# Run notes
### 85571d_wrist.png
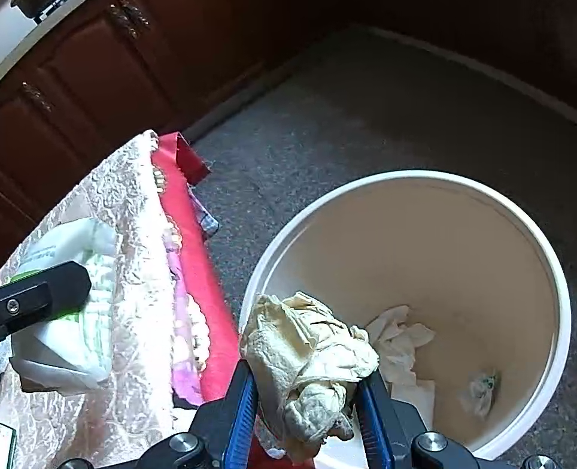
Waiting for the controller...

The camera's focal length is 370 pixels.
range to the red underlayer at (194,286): 279 mm
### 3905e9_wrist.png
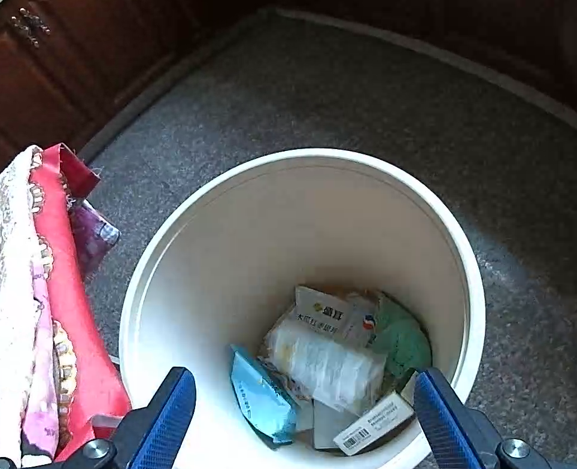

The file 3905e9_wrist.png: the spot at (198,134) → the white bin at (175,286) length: 926 mm
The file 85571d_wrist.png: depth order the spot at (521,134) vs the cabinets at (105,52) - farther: the cabinets at (105,52)
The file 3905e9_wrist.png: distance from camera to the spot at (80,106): 1183 mm
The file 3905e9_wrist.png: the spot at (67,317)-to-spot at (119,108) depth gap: 1082 mm
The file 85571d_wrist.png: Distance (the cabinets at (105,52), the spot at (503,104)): 1324 mm
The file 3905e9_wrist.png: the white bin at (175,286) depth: 326 mm
